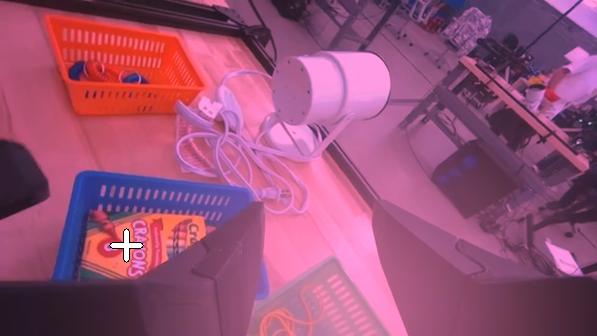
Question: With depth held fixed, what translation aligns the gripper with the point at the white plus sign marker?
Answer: Move the gripper 15.0 cm left and 9.0 cm down.

